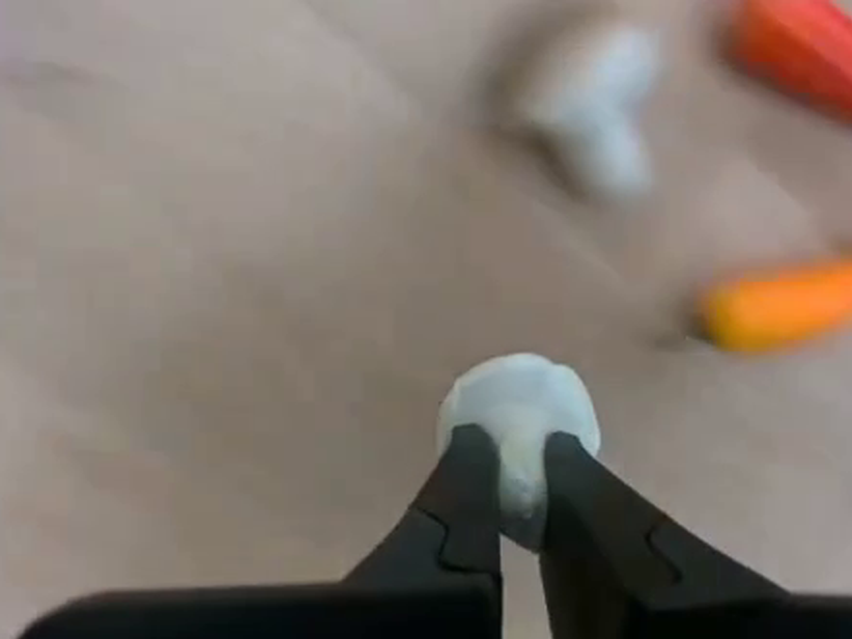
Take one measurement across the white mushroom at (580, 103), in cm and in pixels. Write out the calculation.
Physical span ≈ 2.4 cm
Edges: (508, 98), (637, 108)
Span in the image = √((637 - 508)² + (108 - 98)²) = 129 px
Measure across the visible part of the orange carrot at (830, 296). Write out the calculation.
Physical span ≈ 1.2 cm
Edges: (819, 265), (841, 325)
Span in the image = √((841 - 819)² + (325 - 265)²) = 64 px
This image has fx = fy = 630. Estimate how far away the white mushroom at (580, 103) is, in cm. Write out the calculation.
Depth = focal length × physical span / span in the image = 630 × 2.4 / 129 = 11.7 cm
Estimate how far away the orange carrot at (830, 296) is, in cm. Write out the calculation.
Depth = focal length × physical span / span in the image = 630 × 1.2 / 64 = 11.8 cm
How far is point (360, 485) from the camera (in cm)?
13.4
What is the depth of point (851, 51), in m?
0.109
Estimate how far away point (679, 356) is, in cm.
13.0
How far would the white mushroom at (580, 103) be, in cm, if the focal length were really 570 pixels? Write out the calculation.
Depth = focal length × physical span / span in the image = 570 × 2.4 / 129 = 10.6 cm
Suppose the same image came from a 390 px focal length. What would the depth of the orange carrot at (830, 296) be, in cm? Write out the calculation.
Depth = focal length × physical span / span in the image = 390 × 1.2 / 64 = 7.3 cm
